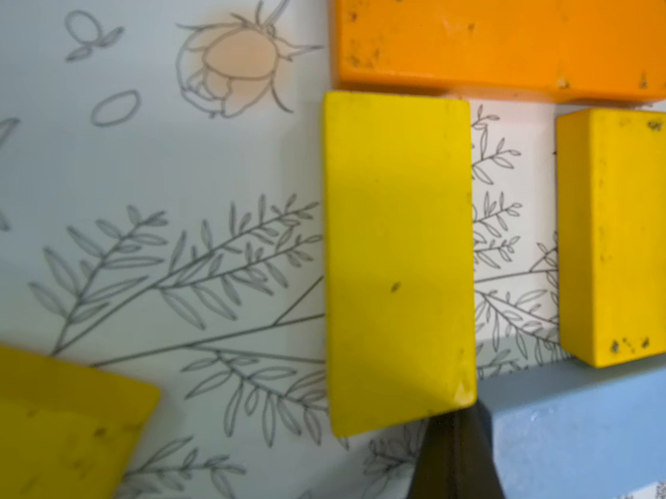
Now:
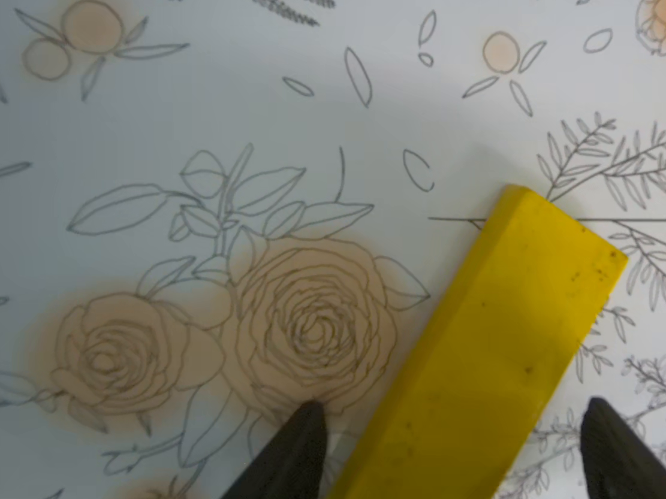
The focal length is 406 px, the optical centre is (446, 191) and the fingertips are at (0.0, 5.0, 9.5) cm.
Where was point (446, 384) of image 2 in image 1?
out of view
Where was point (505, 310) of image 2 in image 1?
out of view
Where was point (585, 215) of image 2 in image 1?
[131, 351]
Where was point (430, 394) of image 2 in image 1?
out of view
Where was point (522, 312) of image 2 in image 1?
out of view
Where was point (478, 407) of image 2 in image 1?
out of view
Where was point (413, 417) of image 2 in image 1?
out of view
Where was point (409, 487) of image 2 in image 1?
out of view
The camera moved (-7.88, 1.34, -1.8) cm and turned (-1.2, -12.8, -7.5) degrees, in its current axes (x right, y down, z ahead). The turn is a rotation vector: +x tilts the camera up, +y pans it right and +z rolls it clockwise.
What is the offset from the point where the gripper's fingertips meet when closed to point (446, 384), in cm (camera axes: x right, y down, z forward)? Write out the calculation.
Same point in image 1: out of view, so can't triangulate
Depth ~ 8.7 cm
Right of the camera ~ 0.0 cm
Down from the camera ~ 3.9 cm
From the fingertips = (right, down, depth) - fingertips = (0.0, 3.9, 8.7) - (0.0, 5.0, 9.5) = (0.0, -1.1, -0.8) cm
Would closing now pinch that exact spot? maybe
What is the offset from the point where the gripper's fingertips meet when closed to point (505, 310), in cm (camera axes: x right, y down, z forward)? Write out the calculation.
Same point in image 1: out of view, so can't triangulate
Depth ~ 8.8 cm
Right of the camera ~ 1.3 cm
Down from the camera ~ 2.4 cm
From the fingertips = (right, down, depth) - fingertips = (1.3, 2.4, 8.8) - (0.0, 5.0, 9.5) = (1.3, -2.6, -0.7) cm
Would closing now pinch that exact spot? no
